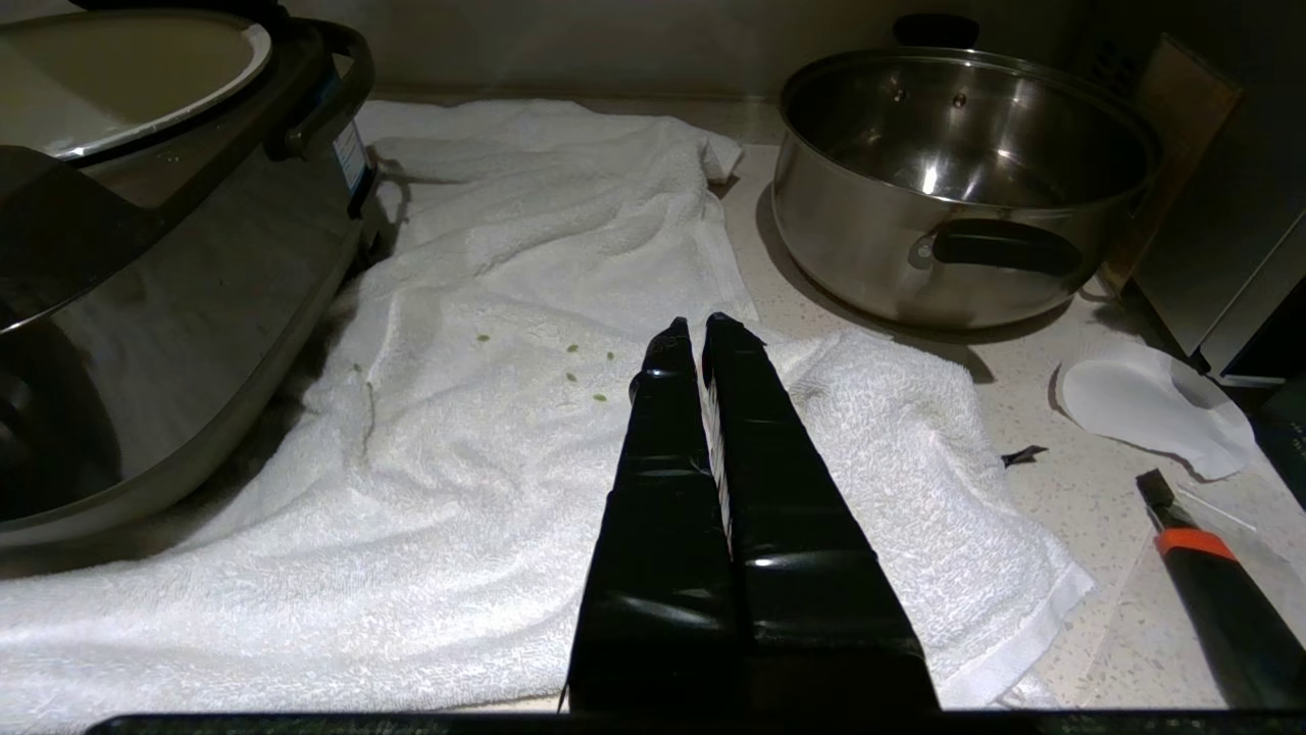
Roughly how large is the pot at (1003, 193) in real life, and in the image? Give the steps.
True size ≈ 21.7 cm
Edge pixels: (776, 170), (1129, 207)
Size in pixels = √((1129 − 776)² + (207 − 170)²) = 355 px
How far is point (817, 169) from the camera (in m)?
0.42
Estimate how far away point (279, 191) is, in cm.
35.1
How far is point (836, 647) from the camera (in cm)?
6.9
